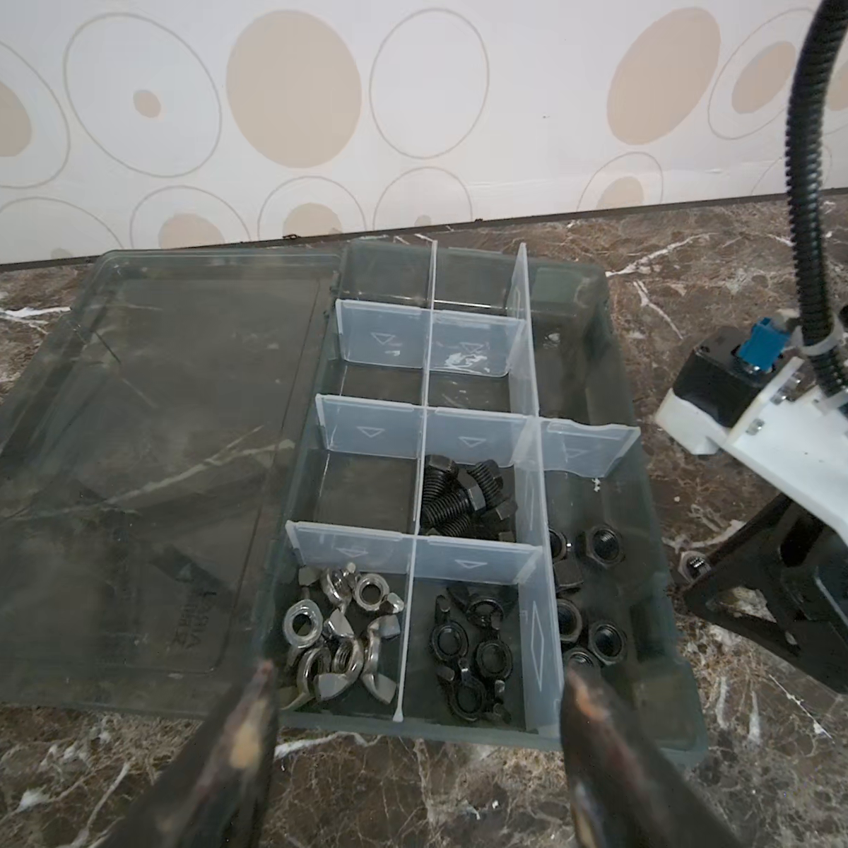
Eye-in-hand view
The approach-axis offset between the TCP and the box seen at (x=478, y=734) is 5.6 cm.
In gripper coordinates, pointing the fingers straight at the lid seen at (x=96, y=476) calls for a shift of 20.0 cm left and 7.5 cm down.
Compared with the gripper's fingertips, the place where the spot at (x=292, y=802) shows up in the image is lower.
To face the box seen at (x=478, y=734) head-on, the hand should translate 2.5 cm right and 10.6 cm down.
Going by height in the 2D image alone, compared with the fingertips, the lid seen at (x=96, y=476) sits higher.
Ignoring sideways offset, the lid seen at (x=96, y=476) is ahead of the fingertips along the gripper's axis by 18.8 cm.
